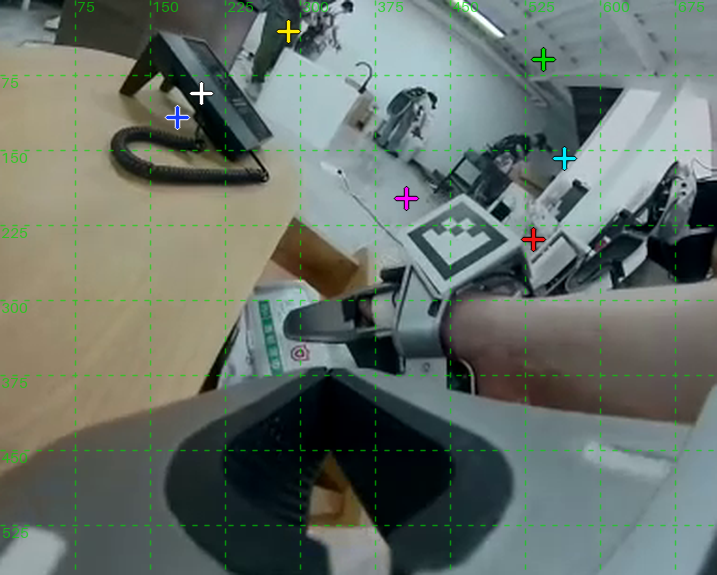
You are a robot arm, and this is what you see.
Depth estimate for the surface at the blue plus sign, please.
0.29 m.
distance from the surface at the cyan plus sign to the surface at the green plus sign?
2.10 m.
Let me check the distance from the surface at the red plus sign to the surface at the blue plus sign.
2.81 m.
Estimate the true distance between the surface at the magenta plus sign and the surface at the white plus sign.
2.67 m.
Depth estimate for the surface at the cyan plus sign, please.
4.57 m.
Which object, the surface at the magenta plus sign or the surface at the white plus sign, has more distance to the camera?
The surface at the magenta plus sign.
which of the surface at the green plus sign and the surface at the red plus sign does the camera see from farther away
The surface at the green plus sign.
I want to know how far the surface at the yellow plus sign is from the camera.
1.82 m.
